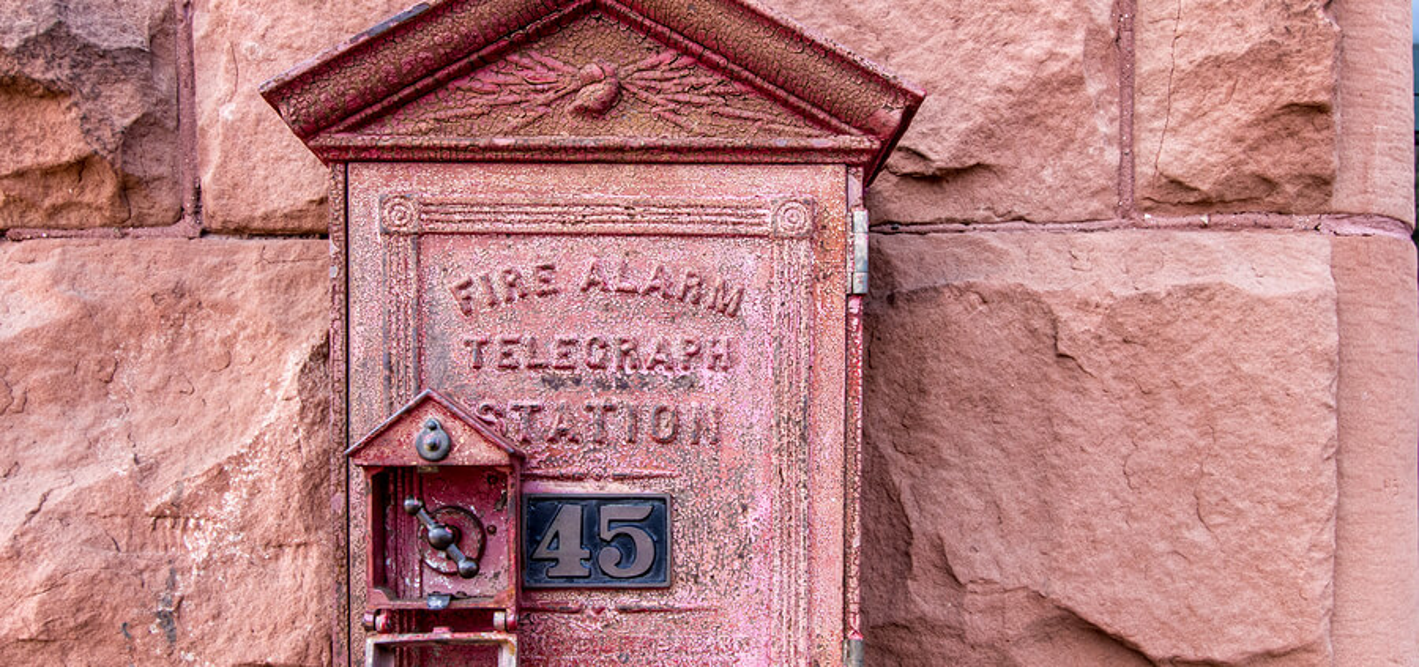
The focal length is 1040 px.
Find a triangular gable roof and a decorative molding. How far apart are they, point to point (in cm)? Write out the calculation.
Triangular gable roof: pixel (450, 409), depth ≈ 52.8 cm
Decorative molding: pixel (601, 216), depth ≈ 56.5 cm
Difference in the image plane ≈ 12.5 cm
Depth difference = 56.5 − 52.8 = 3.7 cm
Distance = √(difference in the image plane² + depth difference²) = √(12.5² + 3.7²) = 13.0 cm
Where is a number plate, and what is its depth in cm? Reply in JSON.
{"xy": [596, 541], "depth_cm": 56.0}
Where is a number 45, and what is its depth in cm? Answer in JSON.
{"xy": [607, 552], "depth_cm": 56.0}
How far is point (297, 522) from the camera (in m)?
0.694
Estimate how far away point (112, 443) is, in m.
0.691
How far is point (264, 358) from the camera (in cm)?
70.3
